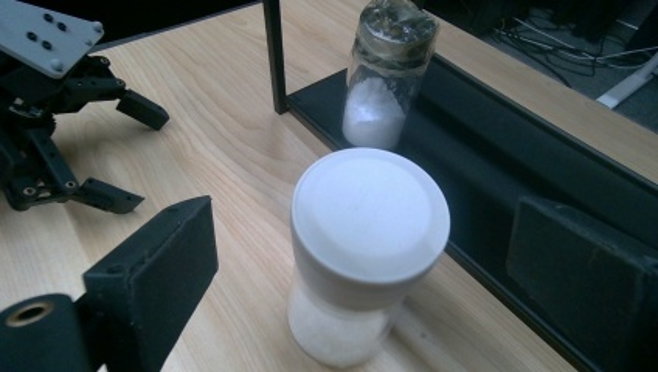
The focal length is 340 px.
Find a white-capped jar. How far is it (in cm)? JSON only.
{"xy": [365, 256], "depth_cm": 13.2}
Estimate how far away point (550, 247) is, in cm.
7.9
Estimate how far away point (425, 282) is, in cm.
24.9
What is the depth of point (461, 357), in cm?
21.9
